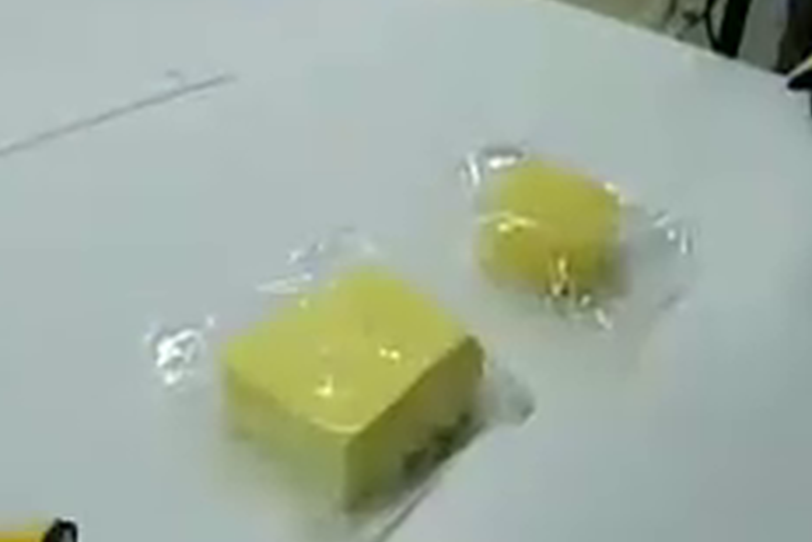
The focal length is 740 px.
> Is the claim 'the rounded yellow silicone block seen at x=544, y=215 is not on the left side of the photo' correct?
yes
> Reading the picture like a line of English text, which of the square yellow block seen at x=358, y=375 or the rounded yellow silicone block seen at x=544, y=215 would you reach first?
the square yellow block
